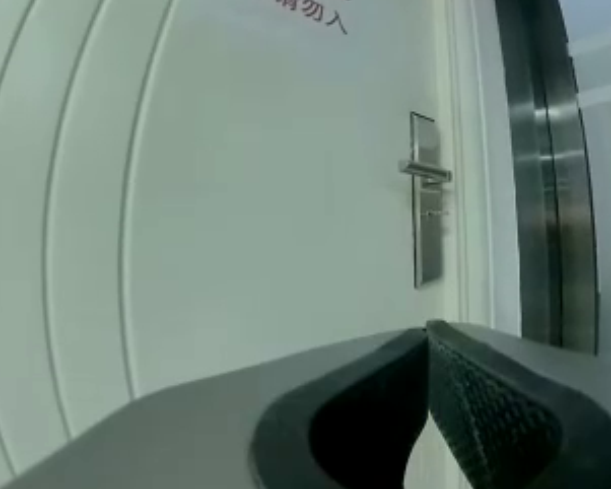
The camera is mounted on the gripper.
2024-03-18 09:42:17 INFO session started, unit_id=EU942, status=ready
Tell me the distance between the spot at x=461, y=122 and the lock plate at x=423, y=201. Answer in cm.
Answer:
20.8 cm.
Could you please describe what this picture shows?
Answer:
A wrist or hand-held camera looks past a dark gripper at a closed pale door with a metal lever handle and red writing near the top.
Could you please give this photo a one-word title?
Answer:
Door
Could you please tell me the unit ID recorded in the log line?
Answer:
EU942
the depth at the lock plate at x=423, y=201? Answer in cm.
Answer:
53.5 cm.
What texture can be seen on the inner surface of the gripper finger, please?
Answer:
The inner surface has a dark, bumpy, grid-like texture.
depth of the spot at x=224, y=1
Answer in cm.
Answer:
35.5 cm.
